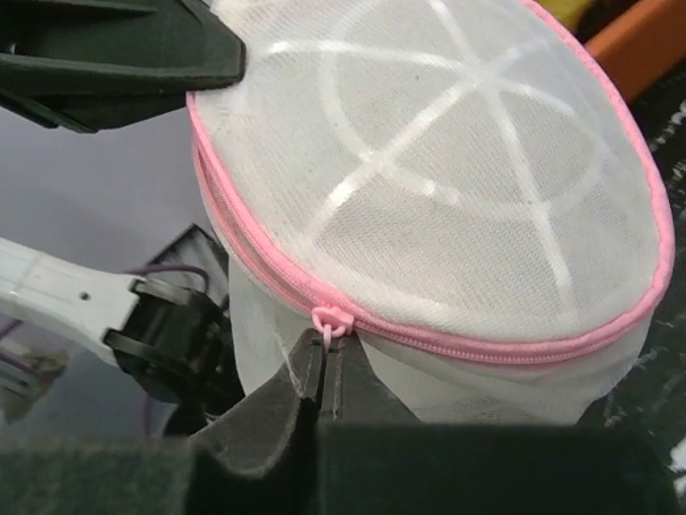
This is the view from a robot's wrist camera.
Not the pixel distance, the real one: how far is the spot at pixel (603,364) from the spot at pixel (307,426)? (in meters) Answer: 0.103 m
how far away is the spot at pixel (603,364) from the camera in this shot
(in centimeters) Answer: 15.2 cm
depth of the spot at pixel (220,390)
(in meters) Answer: 0.480 m
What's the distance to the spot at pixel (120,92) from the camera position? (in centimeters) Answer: 18.7 cm
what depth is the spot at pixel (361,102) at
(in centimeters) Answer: 15.6 cm
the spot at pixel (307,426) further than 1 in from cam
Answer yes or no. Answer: yes
